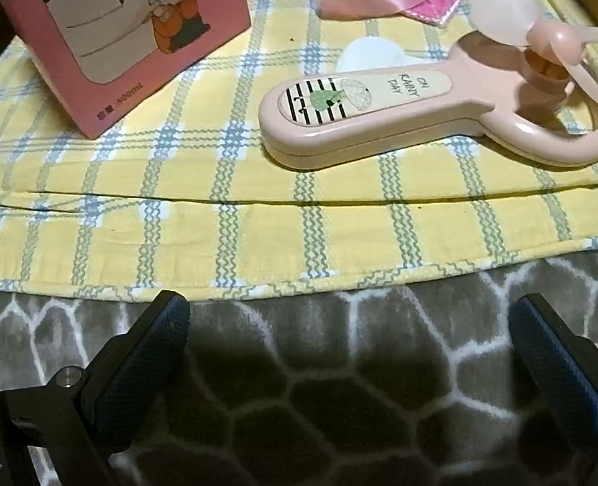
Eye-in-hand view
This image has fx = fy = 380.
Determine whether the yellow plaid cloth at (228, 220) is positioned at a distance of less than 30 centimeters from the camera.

Yes

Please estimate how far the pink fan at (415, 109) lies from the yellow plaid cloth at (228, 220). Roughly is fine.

7 centimeters

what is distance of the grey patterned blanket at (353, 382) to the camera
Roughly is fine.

It's about 10 centimeters away.

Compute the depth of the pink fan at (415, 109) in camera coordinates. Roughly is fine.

The depth is 12 centimeters.

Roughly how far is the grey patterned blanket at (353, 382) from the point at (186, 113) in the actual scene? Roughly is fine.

roughly 12 centimeters

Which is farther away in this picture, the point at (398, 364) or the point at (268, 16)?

The point at (268, 16) is further away.

